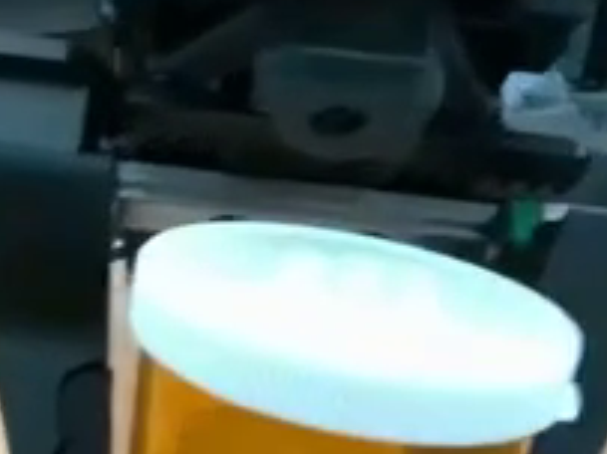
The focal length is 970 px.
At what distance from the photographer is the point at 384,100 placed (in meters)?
0.135

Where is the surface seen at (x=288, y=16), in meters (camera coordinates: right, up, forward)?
(-0.003, 0.028, 0.136)

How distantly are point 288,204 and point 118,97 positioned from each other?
0.096ft

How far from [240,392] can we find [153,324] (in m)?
0.012

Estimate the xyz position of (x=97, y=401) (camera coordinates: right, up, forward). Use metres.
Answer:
(-0.027, -0.023, 0.123)

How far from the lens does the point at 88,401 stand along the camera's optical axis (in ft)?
0.402

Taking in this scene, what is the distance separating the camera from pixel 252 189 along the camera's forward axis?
0.146m

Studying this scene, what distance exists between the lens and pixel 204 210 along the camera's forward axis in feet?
0.463

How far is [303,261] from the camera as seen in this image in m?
0.106

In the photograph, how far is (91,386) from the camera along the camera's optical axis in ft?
0.405

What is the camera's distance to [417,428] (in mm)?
87

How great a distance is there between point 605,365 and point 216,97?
0.209ft

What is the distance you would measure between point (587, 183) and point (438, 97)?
31 millimetres

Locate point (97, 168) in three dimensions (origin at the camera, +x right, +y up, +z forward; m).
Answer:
(-0.027, 0.007, 0.124)

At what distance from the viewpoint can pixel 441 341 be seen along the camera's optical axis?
0.310 feet

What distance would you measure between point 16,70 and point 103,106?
0.043 ft

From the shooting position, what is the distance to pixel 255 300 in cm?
9.5

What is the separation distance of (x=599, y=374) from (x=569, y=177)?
0.035 m
